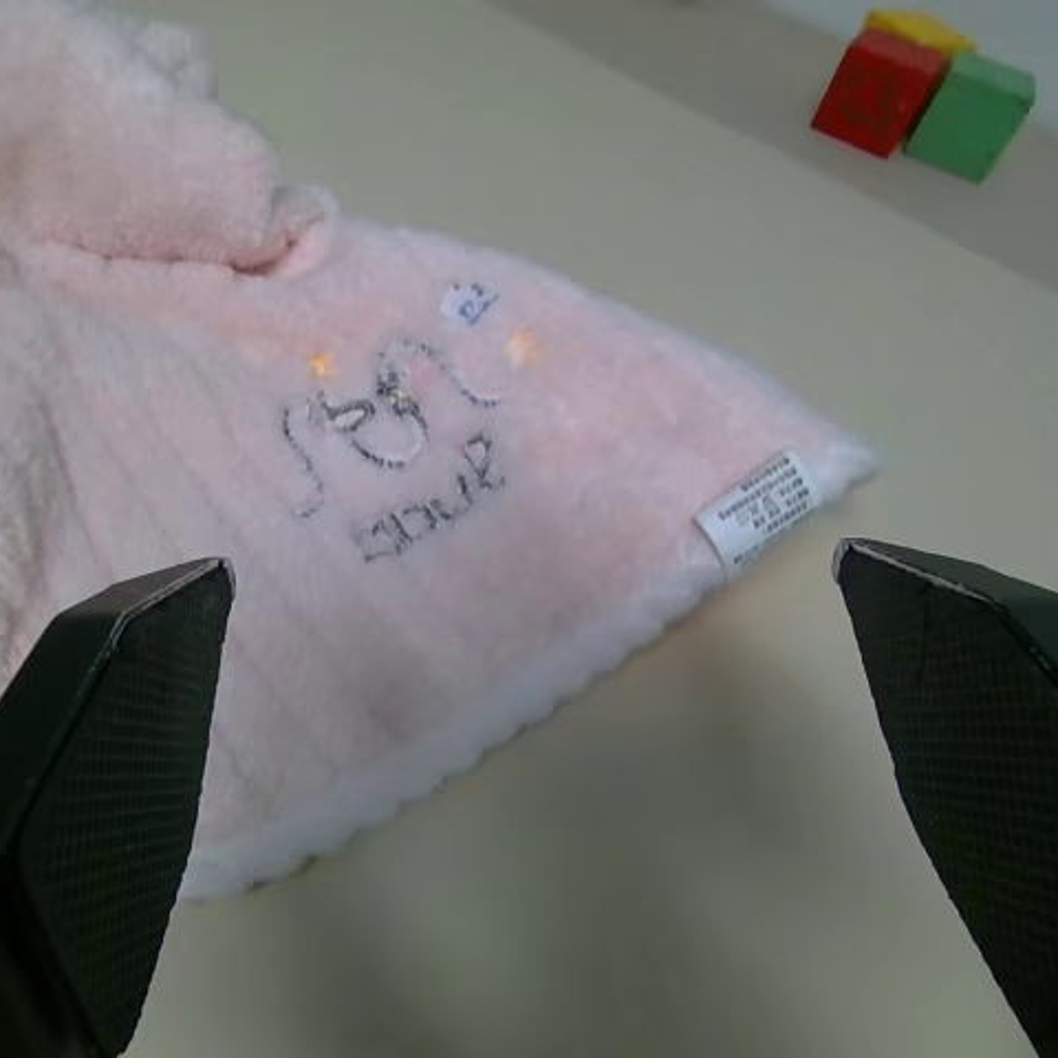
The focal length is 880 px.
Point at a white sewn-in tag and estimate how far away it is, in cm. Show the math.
Pixel: (759, 503)
Edge pixels: (740, 483), (780, 534)
Apparent size = sqrt((780 - 740)**2 + (534 - 483)**2) = 65 px
Physical size ~ 1.4 cm
Depth = focal length * physical size / apparent size = 880 * 1.4 / 65 = 19.0 cm
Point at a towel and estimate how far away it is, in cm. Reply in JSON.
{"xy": [201, 441], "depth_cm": 18.6}
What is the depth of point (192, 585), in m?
0.09
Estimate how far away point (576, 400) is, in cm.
20.4
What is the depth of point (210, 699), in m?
0.10
